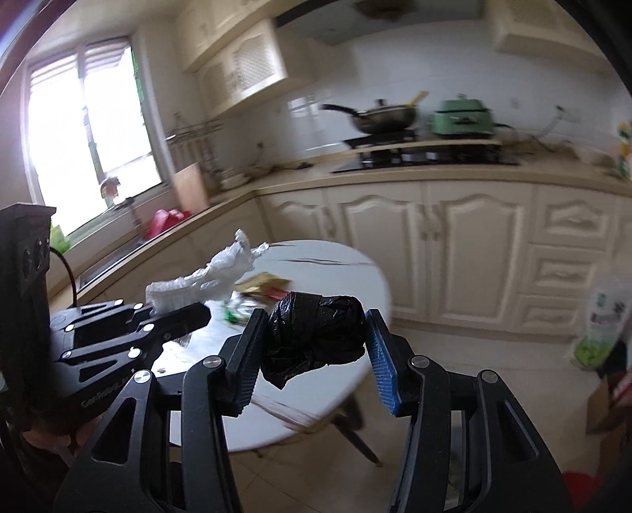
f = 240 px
**How far into the scene is pixel column 311, row 410, counting from the camera? In centimetres, please.**
21.4 centimetres.

**Can you tell how far pixel column 318, row 234 is from the camera? In centimetres, please.**
Maybe 103.7 centimetres.

**pixel column 411, row 148 vs pixel column 440, row 335, which is further away**
That's pixel column 440, row 335.

**Where along the depth axis is pixel column 250, row 294, counting from the camera? In centimetres, please.**
Approximately 42.7 centimetres.

**Any idea how far pixel column 411, row 148 is from pixel column 250, row 294? In centimetres, please.**
They're about 71.6 centimetres apart.

